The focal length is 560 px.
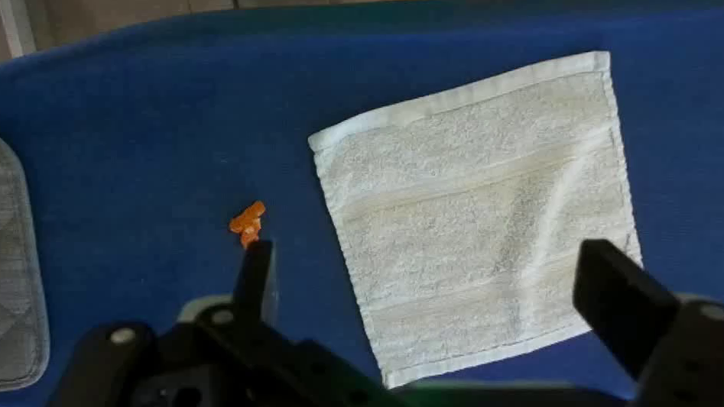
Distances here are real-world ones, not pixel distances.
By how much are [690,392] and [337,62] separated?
1.151 ft

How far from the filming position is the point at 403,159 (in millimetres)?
431

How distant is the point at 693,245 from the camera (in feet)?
1.59

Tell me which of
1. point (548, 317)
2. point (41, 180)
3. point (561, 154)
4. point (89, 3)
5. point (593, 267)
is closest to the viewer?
point (593, 267)

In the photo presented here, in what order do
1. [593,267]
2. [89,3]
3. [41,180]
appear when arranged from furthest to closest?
1. [89,3]
2. [41,180]
3. [593,267]

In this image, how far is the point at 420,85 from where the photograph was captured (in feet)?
1.38

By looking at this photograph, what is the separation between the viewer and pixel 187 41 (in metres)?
0.39

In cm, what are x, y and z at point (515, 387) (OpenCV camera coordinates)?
(2.7, 3.2, 10.1)

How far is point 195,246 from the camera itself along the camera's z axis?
1.410 feet

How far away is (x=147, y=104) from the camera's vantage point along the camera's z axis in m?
0.40

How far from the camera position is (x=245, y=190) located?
0.42 meters

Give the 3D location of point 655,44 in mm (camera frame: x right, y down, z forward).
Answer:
(219, -120, 435)

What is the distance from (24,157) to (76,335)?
147 mm

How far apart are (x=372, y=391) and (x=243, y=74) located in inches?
13.72

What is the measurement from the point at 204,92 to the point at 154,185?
0.08 m

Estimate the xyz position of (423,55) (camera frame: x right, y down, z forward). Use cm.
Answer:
(4.5, -10.9, 41.5)

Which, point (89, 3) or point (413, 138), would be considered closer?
point (413, 138)

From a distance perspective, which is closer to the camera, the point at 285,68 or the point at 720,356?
the point at 720,356

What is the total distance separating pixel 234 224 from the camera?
0.42m

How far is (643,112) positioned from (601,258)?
346 millimetres

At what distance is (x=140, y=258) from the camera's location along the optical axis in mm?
427

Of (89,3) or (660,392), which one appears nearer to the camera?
(660,392)

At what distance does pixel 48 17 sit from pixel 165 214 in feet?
3.47
